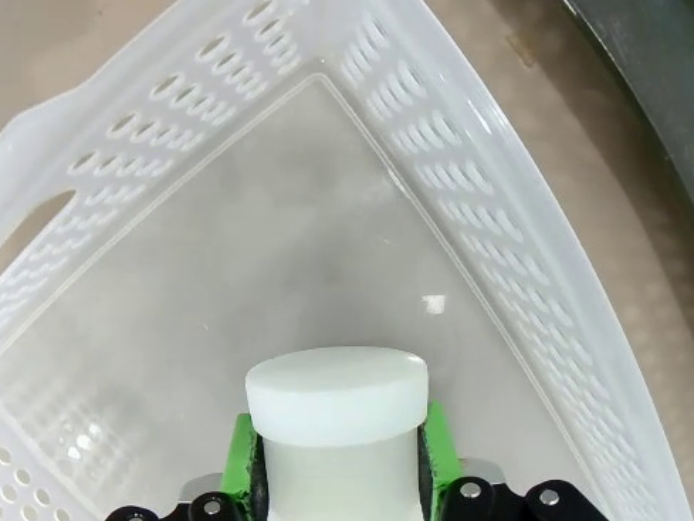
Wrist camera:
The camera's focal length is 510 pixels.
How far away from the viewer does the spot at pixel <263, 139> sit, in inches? Roughly 6.1 in.
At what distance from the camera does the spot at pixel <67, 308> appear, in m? Roughly 0.164 m.
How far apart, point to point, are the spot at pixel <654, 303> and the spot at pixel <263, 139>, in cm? Roughly 15.5 cm.
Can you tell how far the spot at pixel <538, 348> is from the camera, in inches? Roughly 6.2 in.
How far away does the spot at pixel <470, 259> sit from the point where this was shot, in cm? Roughly 16.1 cm.
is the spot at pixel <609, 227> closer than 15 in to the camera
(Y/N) Y.
